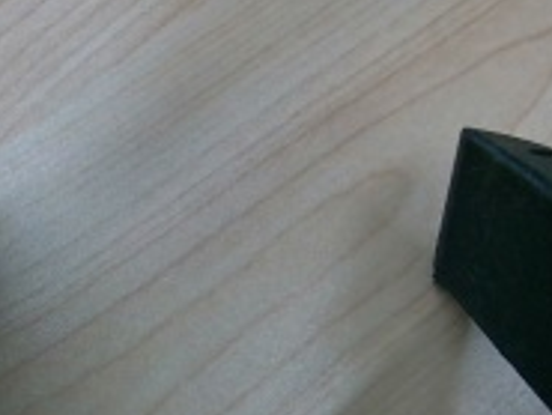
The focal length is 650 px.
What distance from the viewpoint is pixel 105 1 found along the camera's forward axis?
117mm

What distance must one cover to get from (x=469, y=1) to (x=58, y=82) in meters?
0.08

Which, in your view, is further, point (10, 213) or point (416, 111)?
point (416, 111)

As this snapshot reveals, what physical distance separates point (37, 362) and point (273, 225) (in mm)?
42

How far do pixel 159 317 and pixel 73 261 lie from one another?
0.02 m

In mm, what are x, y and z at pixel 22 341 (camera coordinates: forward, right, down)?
(91, -37, 20)

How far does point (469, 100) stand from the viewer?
0.12m

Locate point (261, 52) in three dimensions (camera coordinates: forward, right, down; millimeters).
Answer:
(118, -3, -28)

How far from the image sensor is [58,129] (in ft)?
0.34

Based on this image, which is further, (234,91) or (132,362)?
(234,91)

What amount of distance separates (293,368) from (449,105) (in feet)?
0.18

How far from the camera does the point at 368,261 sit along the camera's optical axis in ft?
0.35

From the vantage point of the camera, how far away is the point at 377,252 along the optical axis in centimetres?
10.6

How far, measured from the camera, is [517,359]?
0.272 ft

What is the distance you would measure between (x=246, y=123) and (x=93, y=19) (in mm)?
35

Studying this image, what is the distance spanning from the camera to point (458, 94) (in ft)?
0.40

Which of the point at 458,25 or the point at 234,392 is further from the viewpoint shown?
the point at 458,25

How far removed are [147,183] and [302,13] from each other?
4.5 cm

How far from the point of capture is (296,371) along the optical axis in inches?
3.81

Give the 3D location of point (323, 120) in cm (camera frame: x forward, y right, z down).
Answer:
(11.4, 0.8, -1.5)

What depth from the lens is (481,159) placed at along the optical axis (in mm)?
87
